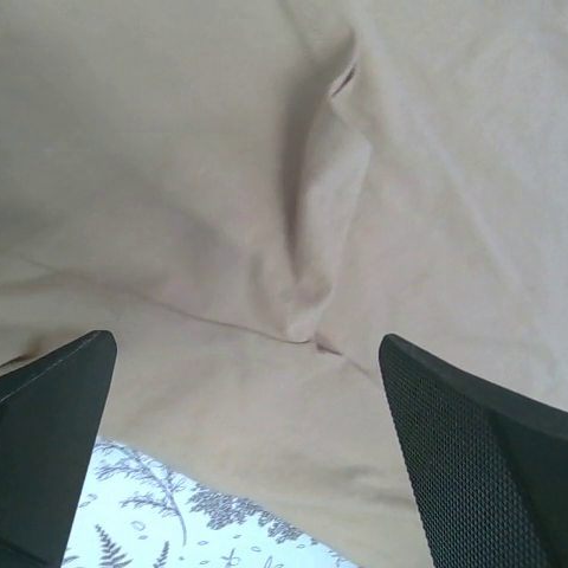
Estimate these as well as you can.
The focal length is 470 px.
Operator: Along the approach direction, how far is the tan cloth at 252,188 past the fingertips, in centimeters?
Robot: Roughly 9 cm.
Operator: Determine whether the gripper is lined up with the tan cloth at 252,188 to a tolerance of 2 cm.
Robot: Yes.
